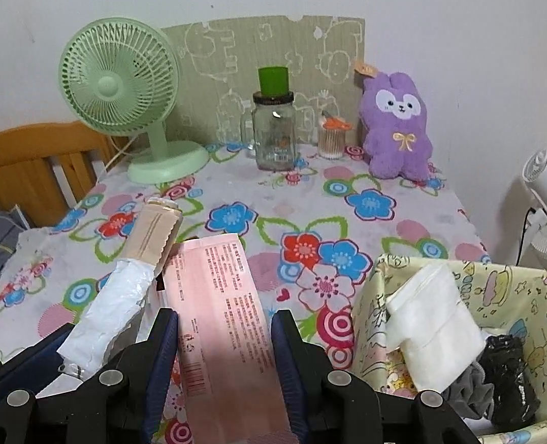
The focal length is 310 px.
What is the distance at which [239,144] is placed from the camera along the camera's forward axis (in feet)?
2.25

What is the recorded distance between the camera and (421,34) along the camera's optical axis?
1.664 feet

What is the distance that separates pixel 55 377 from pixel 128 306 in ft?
0.16

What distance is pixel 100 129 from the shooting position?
1.569 feet

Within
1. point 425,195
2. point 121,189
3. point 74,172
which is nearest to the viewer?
point 425,195

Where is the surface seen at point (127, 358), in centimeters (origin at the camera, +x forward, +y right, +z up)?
(7.9, -4.2, -4.1)

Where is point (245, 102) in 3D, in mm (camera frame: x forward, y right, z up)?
(643, -55, 260)

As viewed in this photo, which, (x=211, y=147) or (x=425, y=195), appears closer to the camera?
(x=425, y=195)

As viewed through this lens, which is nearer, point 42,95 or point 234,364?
point 234,364

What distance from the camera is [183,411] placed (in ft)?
0.75

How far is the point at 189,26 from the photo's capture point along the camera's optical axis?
544 millimetres

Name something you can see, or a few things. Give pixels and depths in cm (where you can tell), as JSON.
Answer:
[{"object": "folded white cloth", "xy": [436, 324], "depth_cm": 19.6}, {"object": "yellow printed fabric basket", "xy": [532, 299]}, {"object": "flat pink packet", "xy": [227, 324], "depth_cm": 11.7}, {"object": "roll", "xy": [126, 294], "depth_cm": 11.6}]

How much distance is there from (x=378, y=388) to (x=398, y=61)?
61.6 cm

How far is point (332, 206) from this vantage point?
0.48 metres

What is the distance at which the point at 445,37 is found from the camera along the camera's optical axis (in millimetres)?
500

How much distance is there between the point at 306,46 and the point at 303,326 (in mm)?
526

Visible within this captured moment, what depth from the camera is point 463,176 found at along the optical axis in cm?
68.0

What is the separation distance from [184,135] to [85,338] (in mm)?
662
